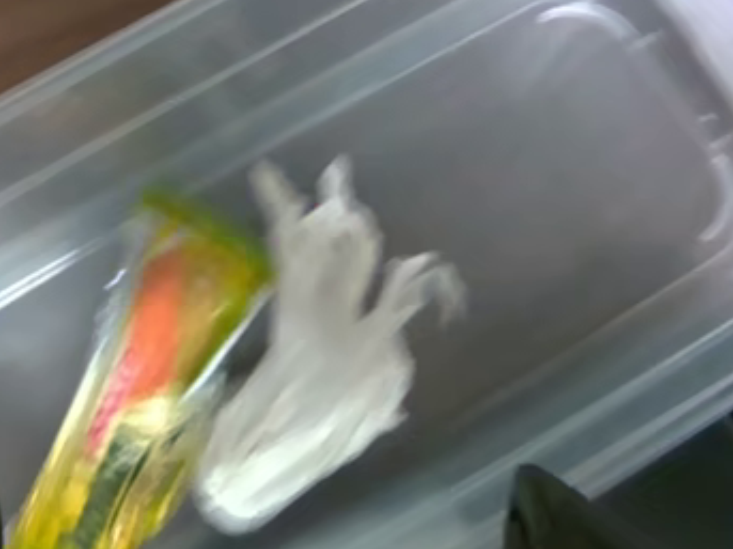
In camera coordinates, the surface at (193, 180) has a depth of 251 mm.
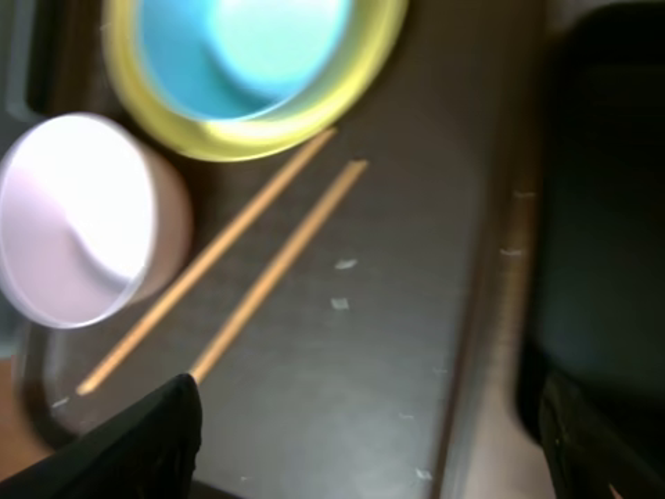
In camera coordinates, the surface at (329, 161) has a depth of 260 mm.
